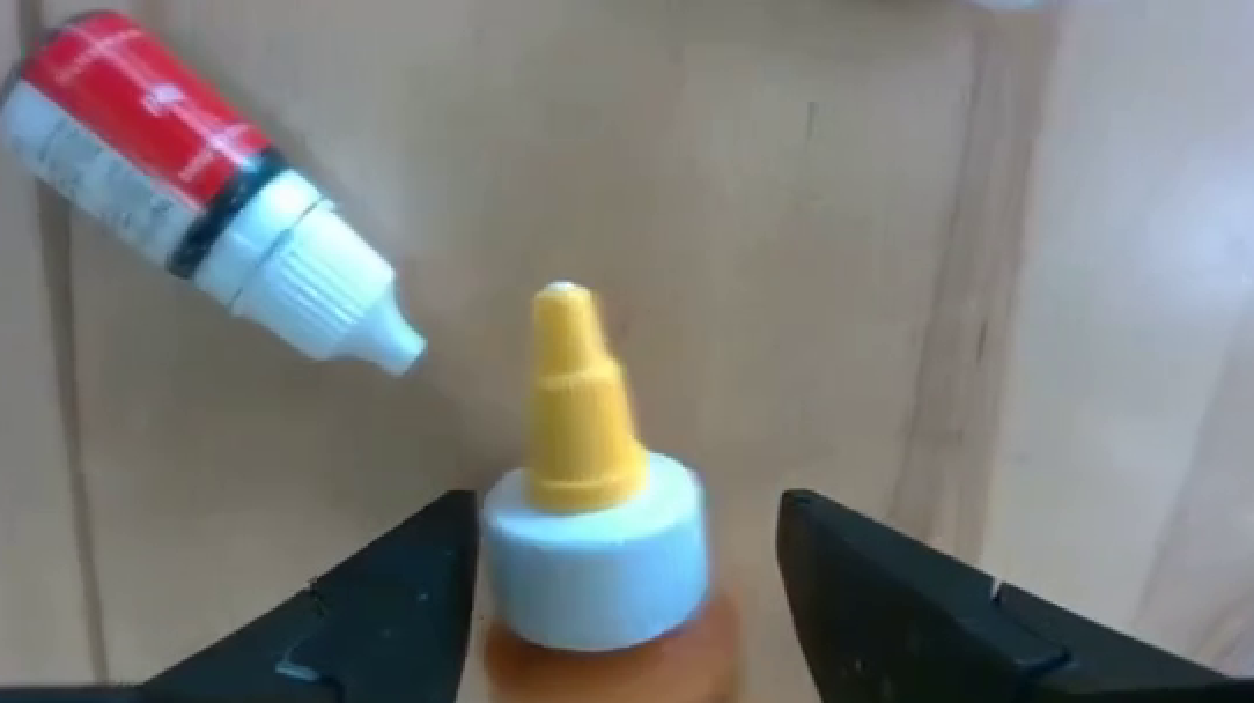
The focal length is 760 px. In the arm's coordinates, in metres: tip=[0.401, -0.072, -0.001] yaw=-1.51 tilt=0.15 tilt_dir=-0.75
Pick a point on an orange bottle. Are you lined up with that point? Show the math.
Orange bottle: at (614, 634)
Spot straight below the gripper: (645, 533)
Error right in the image: about -0.008 m
Error up in the image: about -0.003 m
Image right, in the arm's axes = (cos(yaw), sin(yaw)) = (cos(-1.51), sin(-1.51)) = (0.061, -0.998)
Image up, in the arm's axes = (-sin(yaw), cos(yaw)) = (0.998, 0.061)
Move = error right * image right + error up * image up = -0.008 * (0.061, -0.998) + (-0.003) * (0.998, 0.061) = (-0.003, 0.008) m
Target = tip + move = (0.401, -0.072) + (-0.003, 0.008) = (0.398, -0.064) m
Length of the move = sqrt((-0.003)^2 + 0.008^2) = 0.009 m
Lined up (within 0.02 m)? 0.009 < 0.02, so yes
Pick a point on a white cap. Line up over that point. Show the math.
White cap: at (290, 271)
Spot straight below the gripper: (645, 533)
Error right in the image: about -0.044 m
Error up in the image: about 0.039 m
Image right, in the arm's axes = (cos(yaw), sin(yaw)) = (cos(-1.51), sin(-1.51)) = (0.061, -0.998)
Image up, in the arm's axes = (-sin(yaw), cos(yaw)) = (0.998, 0.061)
Move = error right * image right + error up * image up = -0.044 * (0.061, -0.998) + 0.039 * (0.998, 0.061) = (0.036, 0.046) m
Target = tip + move = (0.401, -0.072) + (0.036, 0.046) = (0.437, -0.026) m
Length of the move = sqrt(0.036^2 + 0.046^2) = 0.058 m
Already lined up (within 0.02 m)? 0.058 >= 0.02, so no
